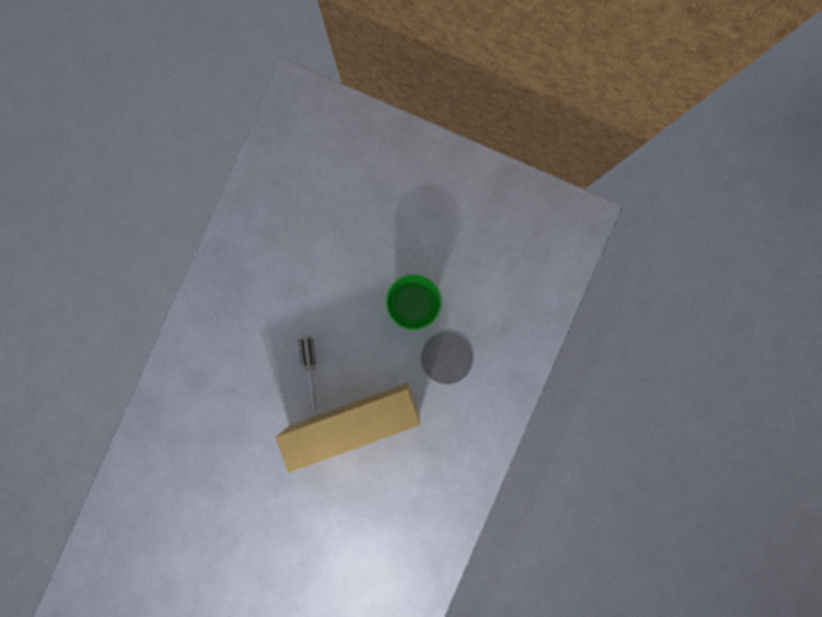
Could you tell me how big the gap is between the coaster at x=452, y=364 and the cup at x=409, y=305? ~3.2 centimetres
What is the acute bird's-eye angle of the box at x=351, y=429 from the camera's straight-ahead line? ~70°
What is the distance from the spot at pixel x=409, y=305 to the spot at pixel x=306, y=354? ~19.3 centimetres
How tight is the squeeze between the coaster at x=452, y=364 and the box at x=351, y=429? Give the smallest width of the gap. ~3.4 centimetres
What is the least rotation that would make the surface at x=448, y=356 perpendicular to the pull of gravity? ~0°
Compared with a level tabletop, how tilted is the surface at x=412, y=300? ~0°
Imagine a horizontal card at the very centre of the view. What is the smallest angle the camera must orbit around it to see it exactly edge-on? ~89°
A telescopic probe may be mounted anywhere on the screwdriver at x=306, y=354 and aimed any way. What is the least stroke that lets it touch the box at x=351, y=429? ~1.3 centimetres
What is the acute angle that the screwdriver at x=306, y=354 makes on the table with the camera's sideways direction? ~83°
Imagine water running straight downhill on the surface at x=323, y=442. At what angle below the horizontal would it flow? ~0°
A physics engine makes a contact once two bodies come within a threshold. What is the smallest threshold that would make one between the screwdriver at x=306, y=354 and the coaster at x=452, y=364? ~17.9 centimetres
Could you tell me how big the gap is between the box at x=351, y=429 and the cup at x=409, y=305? ~9.1 centimetres
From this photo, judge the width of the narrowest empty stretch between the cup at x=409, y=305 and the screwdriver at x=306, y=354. ~14.6 centimetres
